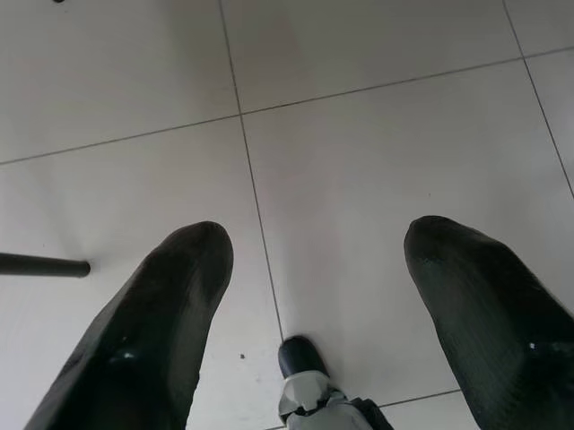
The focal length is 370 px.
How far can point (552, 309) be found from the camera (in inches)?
2.32

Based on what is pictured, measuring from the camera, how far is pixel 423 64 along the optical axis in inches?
32.68

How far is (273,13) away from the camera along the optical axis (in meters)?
0.824

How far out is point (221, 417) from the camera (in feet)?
2.037

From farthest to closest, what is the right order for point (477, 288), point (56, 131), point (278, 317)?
point (56, 131)
point (278, 317)
point (477, 288)

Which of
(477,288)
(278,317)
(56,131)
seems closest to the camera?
(477,288)

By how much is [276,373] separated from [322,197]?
0.324 meters

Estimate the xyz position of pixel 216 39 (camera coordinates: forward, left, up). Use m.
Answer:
(0.806, 0.163, 0.389)

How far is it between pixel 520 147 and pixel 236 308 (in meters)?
0.646

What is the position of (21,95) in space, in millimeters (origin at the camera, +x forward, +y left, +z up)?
(837, 619, 277)

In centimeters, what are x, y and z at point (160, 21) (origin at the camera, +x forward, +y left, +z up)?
(83.7, 30.0, 44.6)

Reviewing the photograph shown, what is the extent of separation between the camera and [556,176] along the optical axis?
2.305ft

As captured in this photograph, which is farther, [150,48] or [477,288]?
[150,48]

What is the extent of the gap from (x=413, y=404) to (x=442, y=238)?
0.635 m

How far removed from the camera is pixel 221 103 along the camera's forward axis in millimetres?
757

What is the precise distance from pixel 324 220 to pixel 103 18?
28.25 inches

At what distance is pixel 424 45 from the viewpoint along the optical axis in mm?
839

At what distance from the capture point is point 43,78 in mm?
842

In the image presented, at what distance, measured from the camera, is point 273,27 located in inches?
32.06

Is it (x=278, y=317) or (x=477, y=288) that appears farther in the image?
(x=278, y=317)

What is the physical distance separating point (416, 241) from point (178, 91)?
0.790 metres

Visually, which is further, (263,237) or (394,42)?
(394,42)

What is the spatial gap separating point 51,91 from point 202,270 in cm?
96.8
